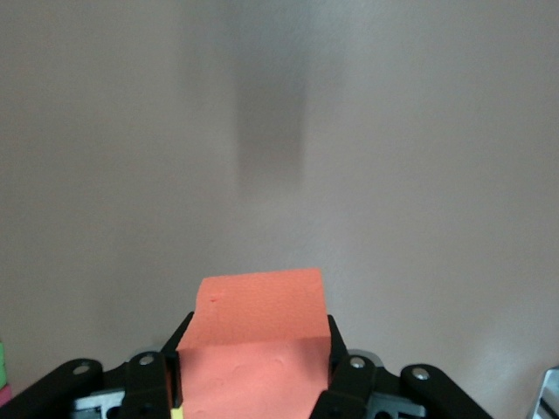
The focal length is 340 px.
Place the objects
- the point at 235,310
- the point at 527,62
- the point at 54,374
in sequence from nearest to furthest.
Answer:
1. the point at 54,374
2. the point at 235,310
3. the point at 527,62

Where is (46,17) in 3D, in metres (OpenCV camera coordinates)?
(-0.215, -0.178, 0.306)

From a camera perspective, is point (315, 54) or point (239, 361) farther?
point (315, 54)

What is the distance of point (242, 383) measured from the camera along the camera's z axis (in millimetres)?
123

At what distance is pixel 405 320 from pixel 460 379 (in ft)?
0.330

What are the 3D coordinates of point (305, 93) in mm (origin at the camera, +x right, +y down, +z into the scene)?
(21, -111, 314)

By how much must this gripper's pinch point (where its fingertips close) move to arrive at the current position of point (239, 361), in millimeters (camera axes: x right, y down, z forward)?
(-5, -8, -42)

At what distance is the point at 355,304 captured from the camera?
363 millimetres

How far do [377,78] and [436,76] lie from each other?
53 mm

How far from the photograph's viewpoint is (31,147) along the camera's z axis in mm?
336

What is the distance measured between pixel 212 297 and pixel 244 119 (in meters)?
0.210

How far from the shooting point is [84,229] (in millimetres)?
355

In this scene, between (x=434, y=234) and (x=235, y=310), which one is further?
(x=434, y=234)

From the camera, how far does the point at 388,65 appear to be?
305 millimetres

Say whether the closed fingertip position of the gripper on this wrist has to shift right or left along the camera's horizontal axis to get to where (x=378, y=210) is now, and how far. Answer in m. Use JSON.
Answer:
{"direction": "right", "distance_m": 0.106}

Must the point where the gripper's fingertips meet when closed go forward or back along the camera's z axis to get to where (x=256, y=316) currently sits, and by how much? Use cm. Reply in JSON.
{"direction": "back", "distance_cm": 2.6}

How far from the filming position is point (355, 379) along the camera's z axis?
0.105 metres

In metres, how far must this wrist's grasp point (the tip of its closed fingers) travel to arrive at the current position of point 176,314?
0.243

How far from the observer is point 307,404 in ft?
0.412

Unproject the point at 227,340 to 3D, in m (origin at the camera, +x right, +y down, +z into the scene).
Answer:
(-0.020, 0.047, 0.124)

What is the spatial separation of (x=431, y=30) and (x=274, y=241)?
0.242 meters

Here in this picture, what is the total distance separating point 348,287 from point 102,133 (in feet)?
0.963

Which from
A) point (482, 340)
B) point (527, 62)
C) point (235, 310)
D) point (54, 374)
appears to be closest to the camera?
point (54, 374)

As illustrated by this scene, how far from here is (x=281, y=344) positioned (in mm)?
123

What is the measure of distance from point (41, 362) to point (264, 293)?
0.399m

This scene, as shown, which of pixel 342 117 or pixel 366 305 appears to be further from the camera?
pixel 366 305

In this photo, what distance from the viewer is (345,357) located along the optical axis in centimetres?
11.9
